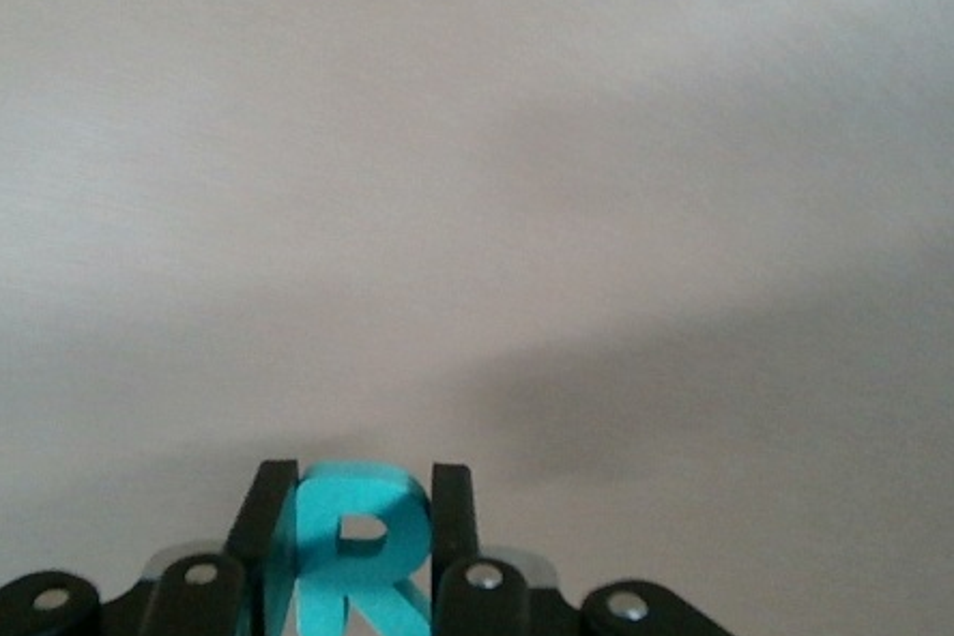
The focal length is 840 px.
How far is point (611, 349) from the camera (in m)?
0.219
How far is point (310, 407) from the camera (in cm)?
22.5
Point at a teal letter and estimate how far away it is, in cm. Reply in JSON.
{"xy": [344, 572], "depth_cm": 15.1}
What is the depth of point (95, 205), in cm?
22.4
